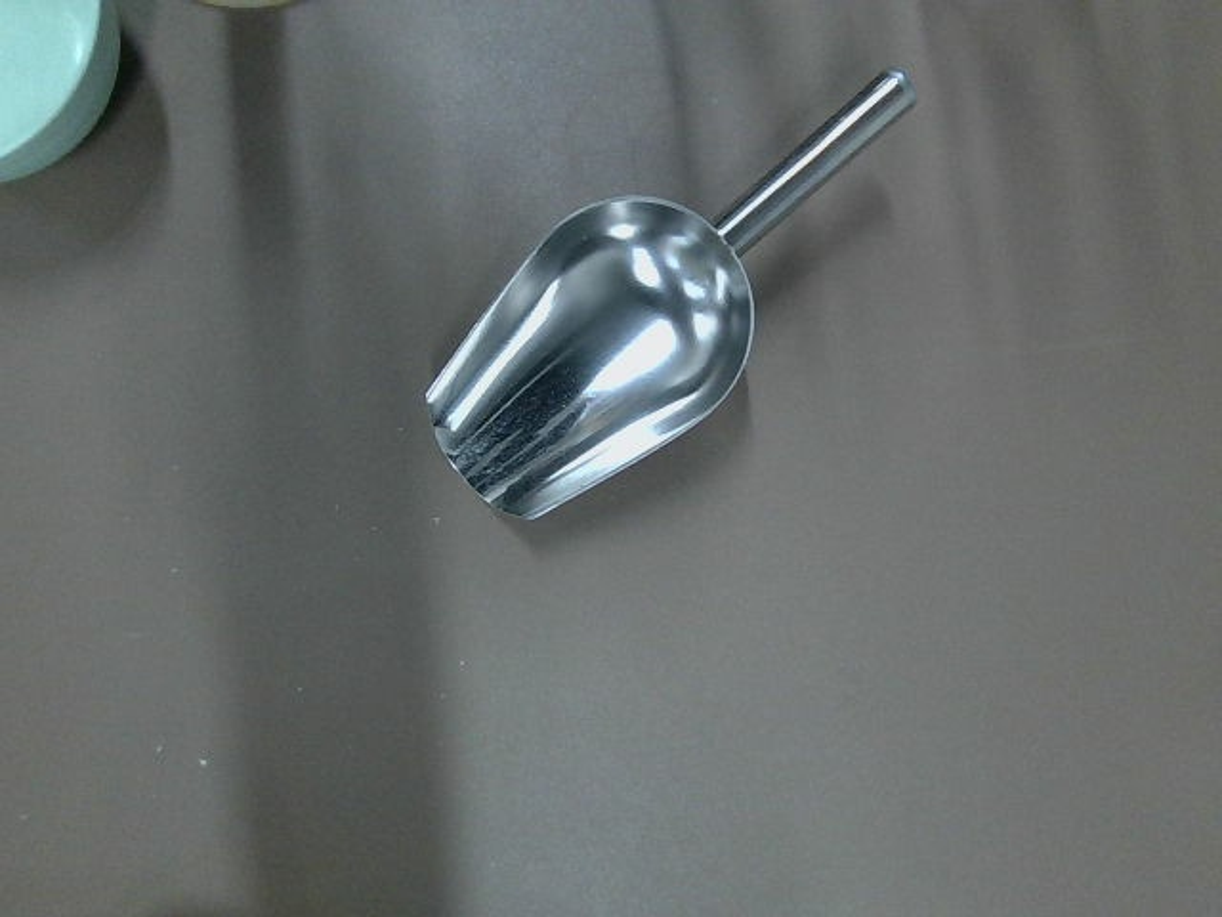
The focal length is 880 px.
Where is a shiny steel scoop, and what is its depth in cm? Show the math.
Pixel: (613, 342)
Endpoints: (469, 483), (857, 95)
Apparent span = sqrt((857 - 469)**2 + (483 - 95)**2) = 549 px
Real span ~ 22.1 cm
Depth = focal length * real span / apparent span = 880 * 22.1 / 549 = 35.4 cm
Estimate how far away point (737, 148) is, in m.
0.394
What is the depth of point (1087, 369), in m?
0.392
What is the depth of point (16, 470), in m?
0.379
